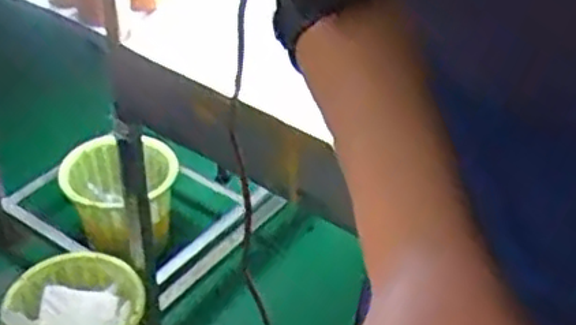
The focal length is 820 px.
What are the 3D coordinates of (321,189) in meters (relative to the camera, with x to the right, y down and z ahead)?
(0.051, 0.040, 1.236)

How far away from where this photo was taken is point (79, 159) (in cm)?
190.6

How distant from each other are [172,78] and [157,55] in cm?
8.3

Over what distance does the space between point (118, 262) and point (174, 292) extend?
14.3 cm

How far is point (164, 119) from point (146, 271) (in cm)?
36.8

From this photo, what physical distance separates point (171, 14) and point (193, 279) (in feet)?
1.898

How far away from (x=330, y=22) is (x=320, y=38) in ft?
0.036

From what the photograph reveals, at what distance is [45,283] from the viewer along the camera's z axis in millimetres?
1590

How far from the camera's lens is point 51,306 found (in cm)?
157.0

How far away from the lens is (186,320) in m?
1.727

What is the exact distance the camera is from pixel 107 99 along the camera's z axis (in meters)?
2.101

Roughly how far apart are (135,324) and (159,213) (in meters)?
0.322

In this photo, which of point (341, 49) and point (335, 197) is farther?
point (335, 197)

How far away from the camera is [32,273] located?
1.584 metres

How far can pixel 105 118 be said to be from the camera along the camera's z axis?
2.141m

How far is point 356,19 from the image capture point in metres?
0.363

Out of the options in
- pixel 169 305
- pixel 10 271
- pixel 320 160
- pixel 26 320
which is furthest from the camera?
pixel 10 271

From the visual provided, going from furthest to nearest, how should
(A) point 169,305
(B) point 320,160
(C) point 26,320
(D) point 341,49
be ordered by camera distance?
(A) point 169,305 → (C) point 26,320 → (B) point 320,160 → (D) point 341,49

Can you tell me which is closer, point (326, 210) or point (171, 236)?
point (326, 210)

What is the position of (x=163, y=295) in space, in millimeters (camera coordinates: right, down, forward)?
(-261, 278, 1711)

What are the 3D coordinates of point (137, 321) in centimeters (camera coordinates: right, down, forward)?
(-28.9, 30.5, 156.6)

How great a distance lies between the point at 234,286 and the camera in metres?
1.815

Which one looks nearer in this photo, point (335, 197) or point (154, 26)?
point (335, 197)
